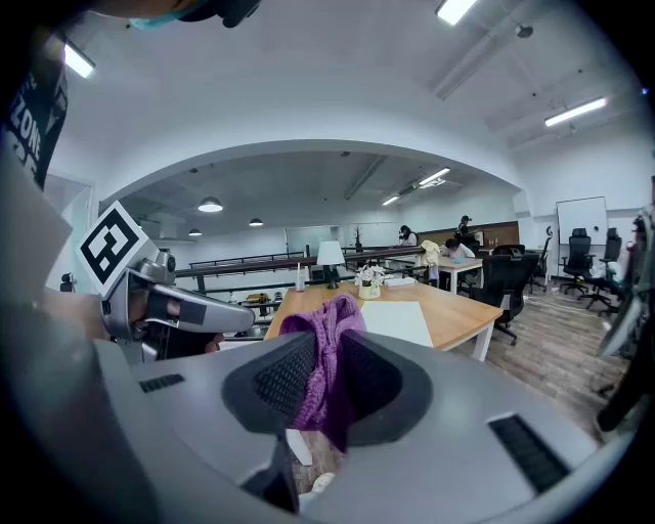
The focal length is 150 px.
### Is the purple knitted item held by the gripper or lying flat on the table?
Held by the gripper

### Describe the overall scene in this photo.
A gripper holds a purple knitted cloth in front of a wooden table with a lamp and white flowers on it. Behind it is a large, bright room with white walls, ceiling lights, a wood-look floor and several black office chairs. A few people are in the background, near other tables.

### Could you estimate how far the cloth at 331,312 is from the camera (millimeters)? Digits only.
108

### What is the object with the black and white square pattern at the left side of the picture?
A printed square marker

